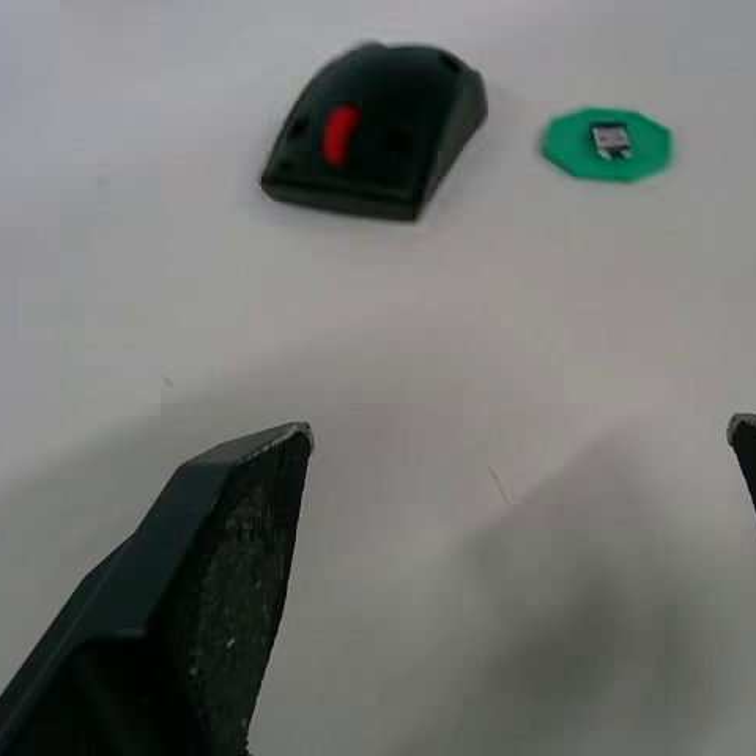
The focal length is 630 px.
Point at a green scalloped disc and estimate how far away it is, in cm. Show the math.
Location: (569, 148)
Endpoints: (544, 140), (671, 149)
Size in the image = sqrt((671 - 544)^2 + (149 - 140)^2) = 127 px
Physical size ≈ 4.6 cm
Distance = focal length * physical size / size in the image = 630 * 4.6 / 127 = 22.8 cm
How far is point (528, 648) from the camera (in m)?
0.122
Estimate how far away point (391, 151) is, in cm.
20.2
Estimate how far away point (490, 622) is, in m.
0.126
